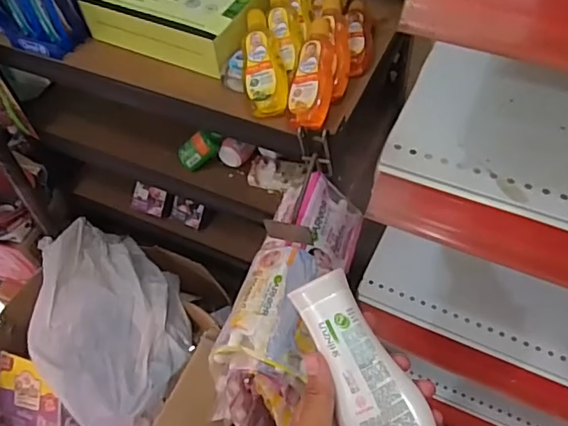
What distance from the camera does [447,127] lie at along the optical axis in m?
0.439

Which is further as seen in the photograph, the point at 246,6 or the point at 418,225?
the point at 246,6

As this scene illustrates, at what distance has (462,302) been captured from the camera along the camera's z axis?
60.4cm

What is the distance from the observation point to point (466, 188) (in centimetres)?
40.6

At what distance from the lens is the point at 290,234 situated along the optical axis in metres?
0.549

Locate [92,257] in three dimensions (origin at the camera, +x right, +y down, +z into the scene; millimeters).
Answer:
(-354, 82, 985)

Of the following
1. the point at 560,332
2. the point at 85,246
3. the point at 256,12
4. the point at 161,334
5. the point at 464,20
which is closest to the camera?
the point at 464,20

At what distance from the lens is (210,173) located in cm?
84.4

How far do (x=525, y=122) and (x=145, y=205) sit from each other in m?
0.732

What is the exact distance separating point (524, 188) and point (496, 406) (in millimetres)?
459

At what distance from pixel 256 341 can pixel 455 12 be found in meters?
0.352

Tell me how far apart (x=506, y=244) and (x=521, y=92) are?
14.4 cm

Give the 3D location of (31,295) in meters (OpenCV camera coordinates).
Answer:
(-0.510, 0.166, 1.072)

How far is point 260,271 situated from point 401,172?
21.4 centimetres

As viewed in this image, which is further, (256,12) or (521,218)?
(256,12)

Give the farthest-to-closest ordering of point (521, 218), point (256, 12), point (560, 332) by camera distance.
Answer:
point (256, 12), point (560, 332), point (521, 218)

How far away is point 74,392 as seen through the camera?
889 millimetres

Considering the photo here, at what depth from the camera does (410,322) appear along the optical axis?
24.08 inches

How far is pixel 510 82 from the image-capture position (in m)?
0.465

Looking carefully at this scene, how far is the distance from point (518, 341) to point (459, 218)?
248mm

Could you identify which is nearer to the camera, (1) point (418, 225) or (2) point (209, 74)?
(1) point (418, 225)

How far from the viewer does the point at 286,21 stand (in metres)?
0.649

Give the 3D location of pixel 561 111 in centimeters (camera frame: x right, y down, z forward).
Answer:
(22.8, -8.3, 44.5)
